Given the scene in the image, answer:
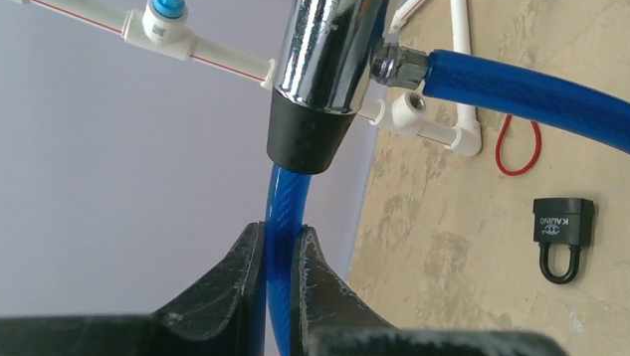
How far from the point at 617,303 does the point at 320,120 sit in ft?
1.391

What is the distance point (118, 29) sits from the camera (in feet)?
1.350

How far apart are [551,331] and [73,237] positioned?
684 mm

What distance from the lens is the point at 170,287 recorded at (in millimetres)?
740

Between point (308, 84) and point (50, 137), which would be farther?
point (50, 137)

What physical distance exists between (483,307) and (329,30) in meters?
0.520

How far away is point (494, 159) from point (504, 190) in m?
0.050

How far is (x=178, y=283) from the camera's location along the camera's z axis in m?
0.745

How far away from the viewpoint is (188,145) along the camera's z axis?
0.750m

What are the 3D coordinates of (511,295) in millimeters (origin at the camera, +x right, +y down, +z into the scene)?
(228, 137, 504)

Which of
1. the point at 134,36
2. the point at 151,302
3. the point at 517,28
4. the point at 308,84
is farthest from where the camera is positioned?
the point at 151,302

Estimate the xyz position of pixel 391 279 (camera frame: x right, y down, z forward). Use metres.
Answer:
(0.126, 0.168, 0.713)

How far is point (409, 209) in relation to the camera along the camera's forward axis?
2.350ft

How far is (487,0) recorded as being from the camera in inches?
26.40

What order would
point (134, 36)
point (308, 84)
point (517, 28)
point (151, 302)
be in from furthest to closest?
1. point (151, 302)
2. point (517, 28)
3. point (134, 36)
4. point (308, 84)

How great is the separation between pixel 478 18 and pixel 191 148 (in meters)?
0.527

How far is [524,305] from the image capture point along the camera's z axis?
1.593ft

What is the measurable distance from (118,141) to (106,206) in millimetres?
110

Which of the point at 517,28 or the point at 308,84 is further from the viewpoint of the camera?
the point at 517,28

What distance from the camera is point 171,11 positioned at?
0.384 metres

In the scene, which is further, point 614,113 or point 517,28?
point 517,28

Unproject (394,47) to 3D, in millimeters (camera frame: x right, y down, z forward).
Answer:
(20, -32, 105)

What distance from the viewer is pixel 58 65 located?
0.672 metres
